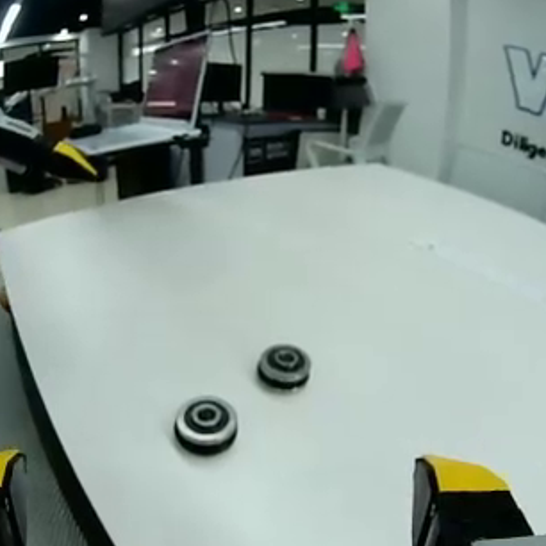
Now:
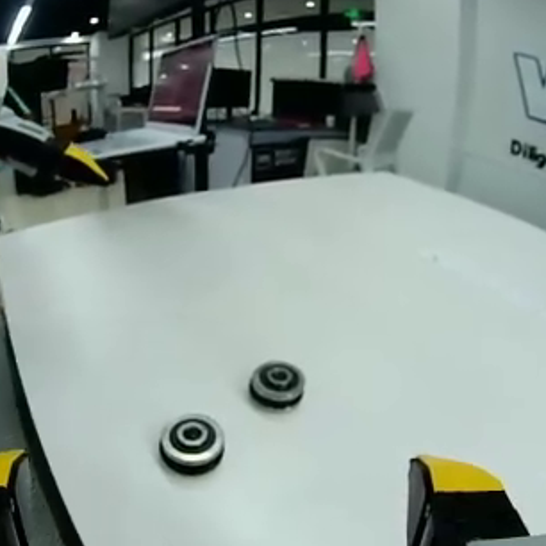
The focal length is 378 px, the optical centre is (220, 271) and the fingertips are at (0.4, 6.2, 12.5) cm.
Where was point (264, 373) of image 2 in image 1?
[272, 356]
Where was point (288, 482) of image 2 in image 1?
[298, 461]
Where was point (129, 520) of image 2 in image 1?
[147, 501]
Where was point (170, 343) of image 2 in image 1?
[176, 330]
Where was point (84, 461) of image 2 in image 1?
[100, 445]
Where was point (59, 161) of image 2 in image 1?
[49, 158]
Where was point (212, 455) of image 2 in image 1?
[225, 435]
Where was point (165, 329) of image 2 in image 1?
[170, 317]
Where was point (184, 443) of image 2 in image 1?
[199, 424]
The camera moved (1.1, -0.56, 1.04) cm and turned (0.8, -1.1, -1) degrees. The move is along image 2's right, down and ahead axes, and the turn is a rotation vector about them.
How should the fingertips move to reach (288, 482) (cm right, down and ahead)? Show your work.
Match in image 1: (298, 461)
Lens distortion: significant, but it mostly cancels in the depth
Corrected for the turn = (298, 461) rotated by (-0.8, 1.1, 1) degrees = (303, 470)
Shift in x = 303 - 288 = 15 px
Pixels from centre = 303 - 220 = 83 px
Depth = (focal length × move right - pixels from centre × move ahead) / shift = (378 × 1.1 - 83 × 1.04) / 15 = (415.8 - 86.32) / 15 = 329.48 / 15 = 22.0 cm
Right of the camera ≈ 4.5 cm
Down from the camera ≈ 14.0 cm
Offset = (right, down, depth) - fingertips = (4.5, 14.0, 22.0) - (0.4, 6.2, 12.5) = (4.1, 7.8, 9.5) cm
Would the fingertips close on that exact spot? no
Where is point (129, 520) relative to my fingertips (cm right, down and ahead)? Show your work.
Match in image 1: (147, 501)
Lens distortion: too large to triangulate
Estimated depth ≈ 18.7 cm
Right of the camera ≈ -5.5 cm
Down from the camera ≈ 15.0 cm
Offset = (right, down, depth) - fingertips = (-5.5, 15.0, 18.7) - (0.4, 6.2, 12.5) = (-5.9, 8.8, 6.2) cm
Would the fingertips close on that exact spot? no
